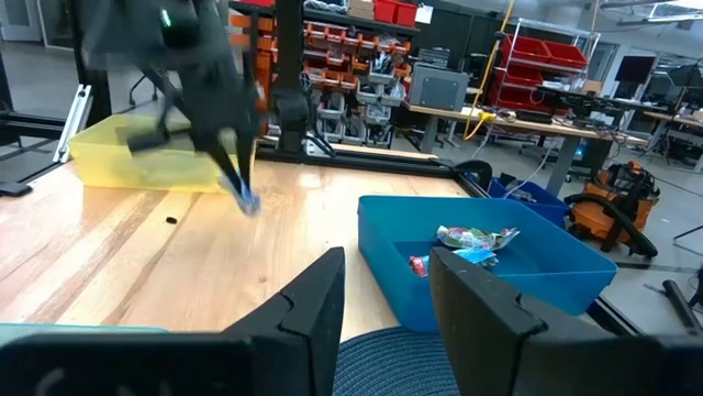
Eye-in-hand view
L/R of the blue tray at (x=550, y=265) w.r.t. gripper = right
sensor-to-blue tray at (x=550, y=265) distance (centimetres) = 46.3
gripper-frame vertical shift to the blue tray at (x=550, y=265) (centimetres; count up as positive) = -18.8
